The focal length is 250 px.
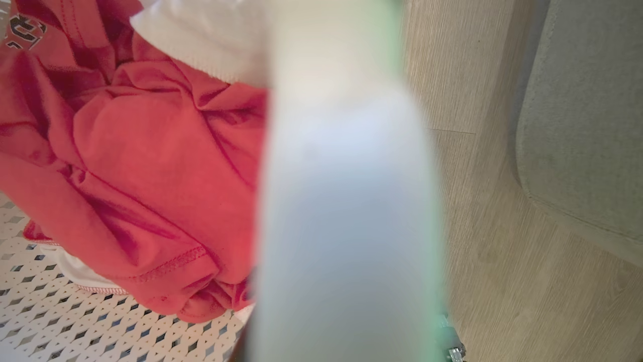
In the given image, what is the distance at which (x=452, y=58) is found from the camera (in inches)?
13.43

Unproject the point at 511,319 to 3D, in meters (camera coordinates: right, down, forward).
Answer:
(0.317, 0.233, 0.401)

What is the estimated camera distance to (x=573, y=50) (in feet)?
0.619

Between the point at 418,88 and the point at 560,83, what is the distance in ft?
0.575

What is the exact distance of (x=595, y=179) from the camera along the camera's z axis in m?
0.157

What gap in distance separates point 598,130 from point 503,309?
0.363 m

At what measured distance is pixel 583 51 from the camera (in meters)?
0.179

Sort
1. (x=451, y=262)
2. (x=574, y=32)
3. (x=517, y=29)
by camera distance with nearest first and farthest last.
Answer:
1. (x=574, y=32)
2. (x=517, y=29)
3. (x=451, y=262)

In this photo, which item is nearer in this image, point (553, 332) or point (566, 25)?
point (566, 25)

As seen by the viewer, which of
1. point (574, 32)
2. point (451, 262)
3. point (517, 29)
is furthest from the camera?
point (451, 262)

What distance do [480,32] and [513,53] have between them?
52 mm

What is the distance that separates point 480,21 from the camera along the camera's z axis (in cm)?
32.9

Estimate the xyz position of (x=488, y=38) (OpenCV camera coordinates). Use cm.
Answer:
(22.8, -19.1, 33.0)

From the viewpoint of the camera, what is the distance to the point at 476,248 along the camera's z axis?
38.7 cm

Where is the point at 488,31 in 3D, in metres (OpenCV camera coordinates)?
(0.227, -0.200, 0.329)

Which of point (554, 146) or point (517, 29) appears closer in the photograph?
point (554, 146)

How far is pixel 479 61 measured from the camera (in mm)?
336

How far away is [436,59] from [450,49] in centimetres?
2.2

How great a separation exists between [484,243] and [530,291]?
11.6 cm

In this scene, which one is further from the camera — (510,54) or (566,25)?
(510,54)

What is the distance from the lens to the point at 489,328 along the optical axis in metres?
0.409

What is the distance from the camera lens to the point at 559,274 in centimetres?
37.9

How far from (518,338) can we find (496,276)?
0.419ft
